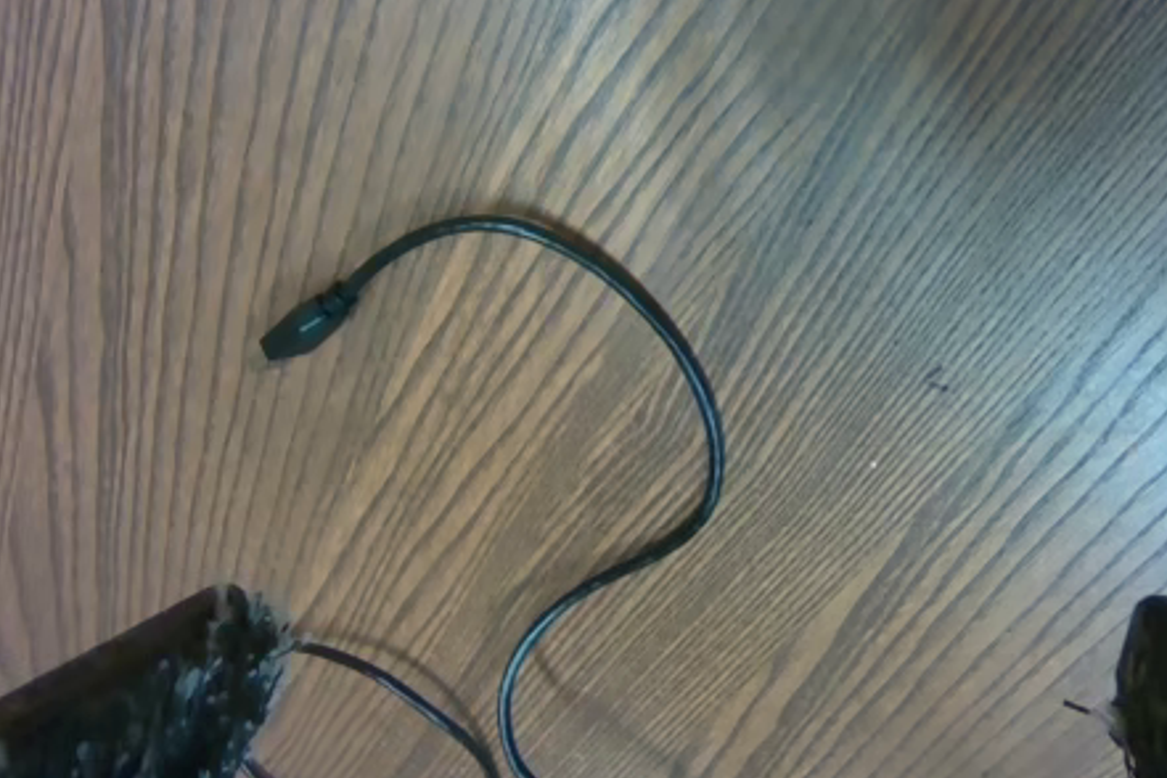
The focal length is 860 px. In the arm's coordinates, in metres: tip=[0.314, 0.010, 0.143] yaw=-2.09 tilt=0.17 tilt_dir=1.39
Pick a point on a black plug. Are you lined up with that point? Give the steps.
Black plug: pixel (318, 316)
Spot straight below the gripper: (802, 187)
Offset right in the image ≈ -0.153 m
Offset up in the image ≈ -0.052 m
Image right, in the arm's axes = (cos(yaw), sin(yaw)) = (cos(-2.09), sin(-2.09)) = (-0.496, -0.868)
Image up, in the arm's axes = (-sin(yaw), cos(yaw)) = (0.868, -0.496)
Move = offset right * image right + offset up * image up = -0.153 * (-0.496, -0.868) + (-0.052) * (0.868, -0.496) = (0.031, 0.159) m
New position = tip + move = (0.314, 0.010) + (0.031, 0.159) = (0.345, 0.169) m
Distance to move = sqrt(0.031^2 + 0.159^2) = 0.162 m
Lined up (within 0.02 m)? 0.162 >= 0.02, so no
